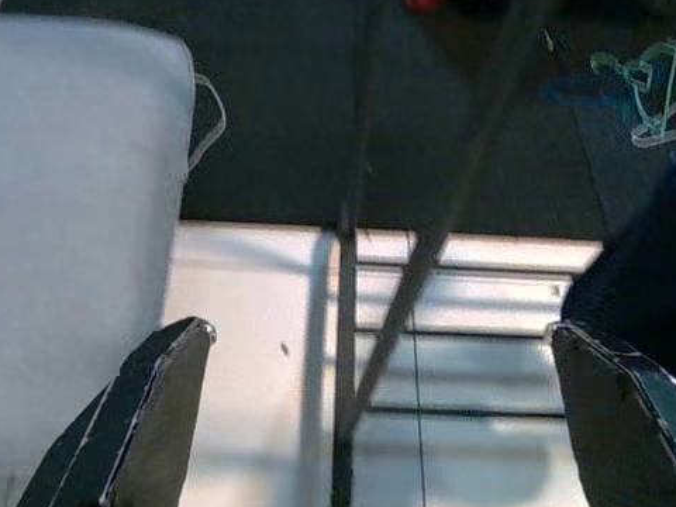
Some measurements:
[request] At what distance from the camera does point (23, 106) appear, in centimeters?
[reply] 65.3
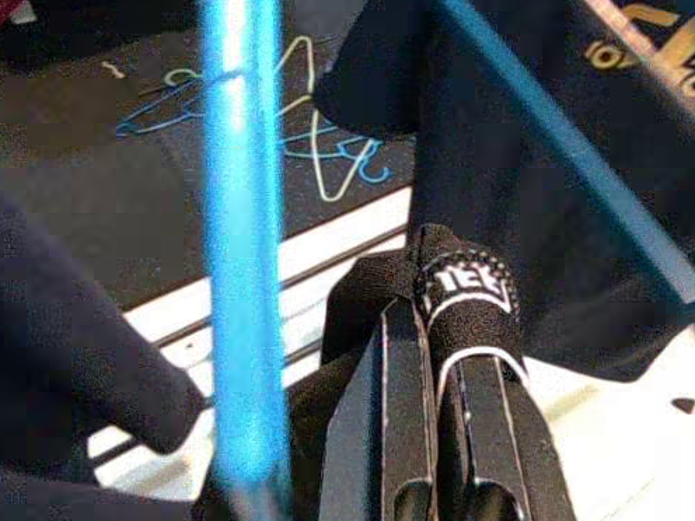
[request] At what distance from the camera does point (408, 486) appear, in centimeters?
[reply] 6.4
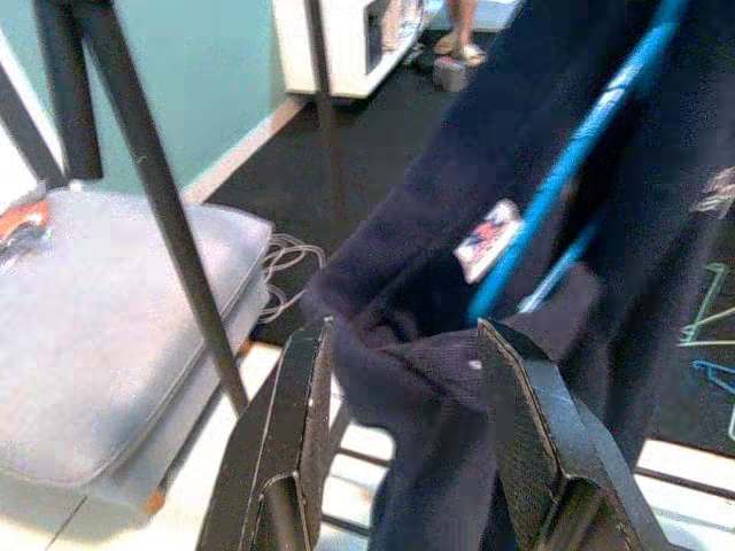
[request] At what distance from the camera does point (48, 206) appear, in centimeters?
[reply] 95.4
